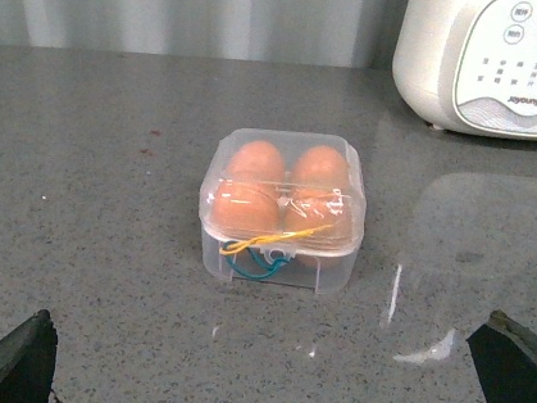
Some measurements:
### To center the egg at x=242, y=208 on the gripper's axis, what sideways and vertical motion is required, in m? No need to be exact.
right: 0.01 m, then down: 0.07 m

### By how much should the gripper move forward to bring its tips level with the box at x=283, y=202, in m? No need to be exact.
0.19 m

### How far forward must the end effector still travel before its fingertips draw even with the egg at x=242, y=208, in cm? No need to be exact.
18 cm

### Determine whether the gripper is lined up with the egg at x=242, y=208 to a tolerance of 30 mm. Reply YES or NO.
NO

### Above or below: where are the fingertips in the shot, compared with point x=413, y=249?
below

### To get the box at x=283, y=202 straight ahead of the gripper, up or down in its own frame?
down

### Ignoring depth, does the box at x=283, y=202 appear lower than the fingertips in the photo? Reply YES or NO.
NO

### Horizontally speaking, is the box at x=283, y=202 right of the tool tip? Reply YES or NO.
YES

